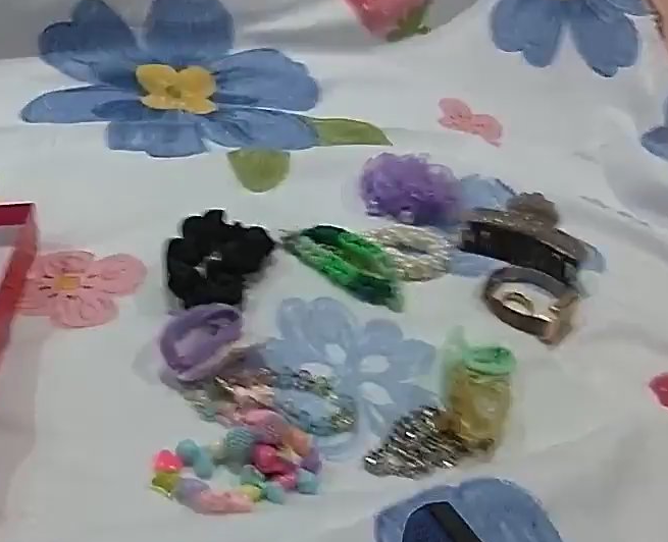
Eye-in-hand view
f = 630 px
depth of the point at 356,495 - 0.249 m
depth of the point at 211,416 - 0.272 m
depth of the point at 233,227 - 0.378 m
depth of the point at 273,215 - 0.435 m
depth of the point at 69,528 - 0.205 m
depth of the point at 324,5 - 0.669 m
